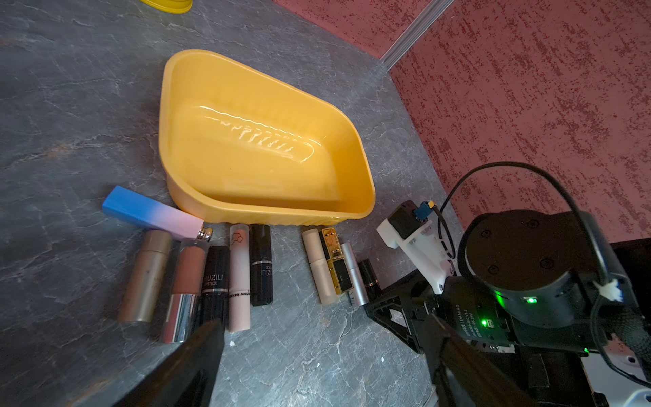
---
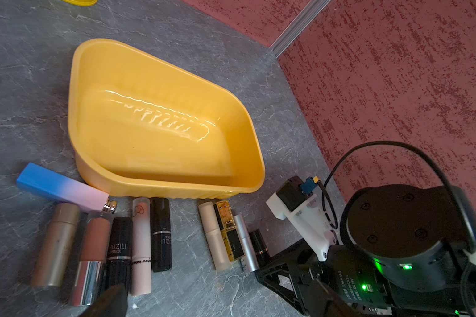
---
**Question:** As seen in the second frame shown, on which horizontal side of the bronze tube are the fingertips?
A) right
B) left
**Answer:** A

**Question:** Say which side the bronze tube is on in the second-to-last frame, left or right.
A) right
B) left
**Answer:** B

